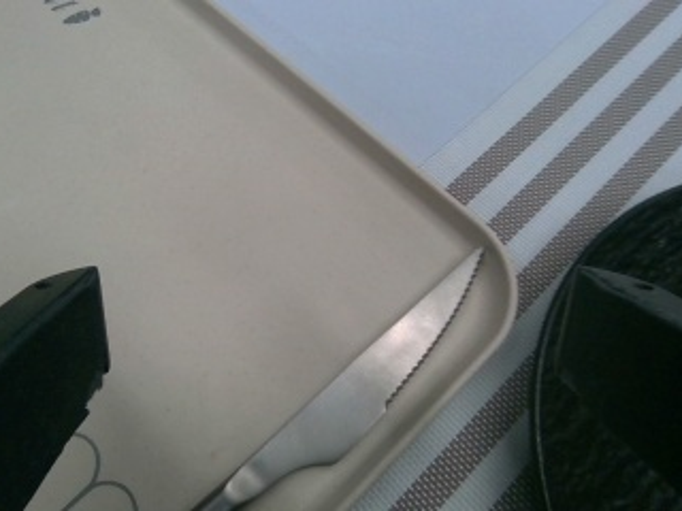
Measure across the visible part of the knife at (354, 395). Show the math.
True span ≈ 2.0 cm
Opposite edges: (338, 378), (377, 420)
Span in pixels = √((377 − 338)² + (420 − 378)²) = 57 px
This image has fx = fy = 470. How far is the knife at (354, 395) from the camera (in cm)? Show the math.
Depth = focal length × true span / span in pixels = 470 × 2.0 / 57 = 16.5 cm
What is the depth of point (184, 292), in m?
0.18
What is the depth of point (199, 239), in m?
0.19
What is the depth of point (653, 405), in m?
0.07
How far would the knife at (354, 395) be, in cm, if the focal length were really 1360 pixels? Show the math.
Depth = focal length × true span / span in pixels = 1360 × 2.0 / 57 = 47.7 cm
